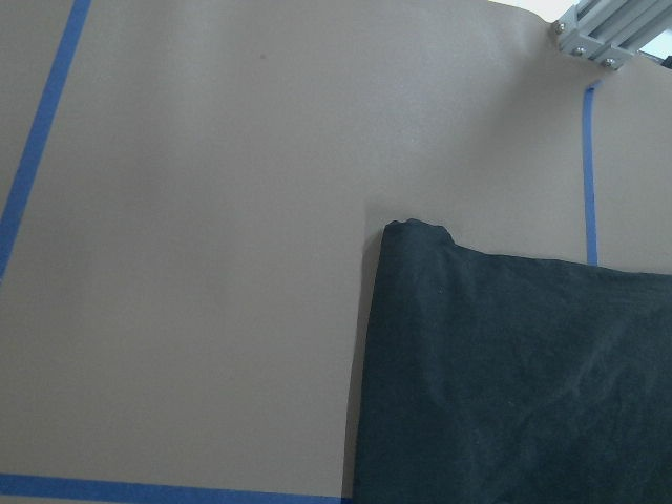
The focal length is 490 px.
Question: Give me the depth of point (610, 105).
Answer: The depth is 42.9 centimeters.

Question: Give me the depth of point (7, 111).
Answer: The depth is 28.3 centimeters.

Question: Give me the depth of point (118, 308).
Answer: The depth is 27.5 centimeters.

Question: Give me the depth of point (399, 203).
Answer: The depth is 34.6 centimeters.

Question: Give me the depth of point (165, 253).
Answer: The depth is 29.0 centimeters.

Question: Give me the depth of point (519, 127).
Answer: The depth is 39.3 centimeters.

Question: Taking 90 centimeters as the threshold, is point (432, 88) beyond it from the camera?
Answer: No

Question: Between point (519, 127) and point (7, 111), what's the distance?
Answer: Best guess: 35.7 centimeters.

